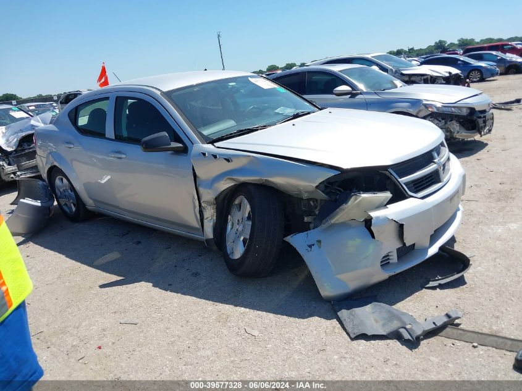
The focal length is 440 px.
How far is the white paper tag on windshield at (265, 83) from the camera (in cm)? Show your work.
Edge pixels: (249, 78), (277, 88)
Physical span: about 33.8 cm
Span in the image = sqrt((277 - 249)^2 + (88 - 78)^2) = 30 px
Depth = focal length * physical span / span in the image = 440 * 33.8 / 30 = 495.7 cm
